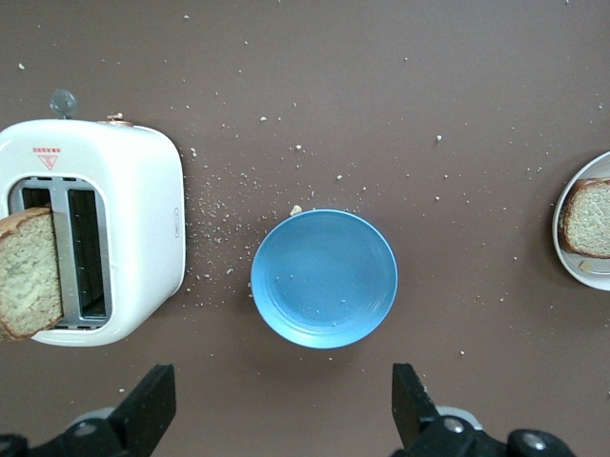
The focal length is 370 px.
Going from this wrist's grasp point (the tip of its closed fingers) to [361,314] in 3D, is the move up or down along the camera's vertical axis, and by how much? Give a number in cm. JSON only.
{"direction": "down", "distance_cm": 5.4}

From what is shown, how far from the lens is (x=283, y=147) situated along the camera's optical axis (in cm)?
48.4

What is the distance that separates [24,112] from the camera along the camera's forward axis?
46.8 centimetres

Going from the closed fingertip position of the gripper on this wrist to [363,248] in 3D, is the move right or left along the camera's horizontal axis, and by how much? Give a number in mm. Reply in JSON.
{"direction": "right", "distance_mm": 85}

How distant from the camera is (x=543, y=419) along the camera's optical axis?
578 millimetres

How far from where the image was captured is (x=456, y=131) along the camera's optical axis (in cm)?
48.2

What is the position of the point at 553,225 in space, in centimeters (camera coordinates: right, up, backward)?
(32.9, 1.0, -49.1)

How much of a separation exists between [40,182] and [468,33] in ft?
1.65

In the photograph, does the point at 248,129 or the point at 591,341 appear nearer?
the point at 248,129

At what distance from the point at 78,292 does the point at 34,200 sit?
0.316ft

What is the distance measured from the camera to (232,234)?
50.8cm

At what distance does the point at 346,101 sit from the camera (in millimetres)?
473

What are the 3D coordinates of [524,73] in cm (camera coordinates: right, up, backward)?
(27.7, 20.3, -46.8)

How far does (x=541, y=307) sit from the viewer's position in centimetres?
53.7

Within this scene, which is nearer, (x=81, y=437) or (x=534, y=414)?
(x=81, y=437)

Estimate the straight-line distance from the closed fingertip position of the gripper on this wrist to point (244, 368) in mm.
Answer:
422

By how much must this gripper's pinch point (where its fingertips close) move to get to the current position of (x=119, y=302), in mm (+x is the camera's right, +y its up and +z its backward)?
(-171, -5, -190)

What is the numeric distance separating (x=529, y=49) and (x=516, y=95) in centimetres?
5.7

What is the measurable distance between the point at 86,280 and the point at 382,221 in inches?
14.16

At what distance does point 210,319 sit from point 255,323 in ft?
0.22

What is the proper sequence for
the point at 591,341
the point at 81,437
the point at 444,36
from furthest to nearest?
1. the point at 591,341
2. the point at 444,36
3. the point at 81,437

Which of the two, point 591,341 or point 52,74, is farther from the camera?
point 591,341

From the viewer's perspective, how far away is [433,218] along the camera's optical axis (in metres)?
0.51

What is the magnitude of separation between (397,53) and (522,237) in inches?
11.93

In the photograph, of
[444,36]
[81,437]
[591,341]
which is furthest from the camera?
[591,341]

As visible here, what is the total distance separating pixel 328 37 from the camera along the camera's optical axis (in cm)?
45.7

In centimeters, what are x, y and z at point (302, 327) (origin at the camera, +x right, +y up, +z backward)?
(-0.8, -13.5, -52.8)
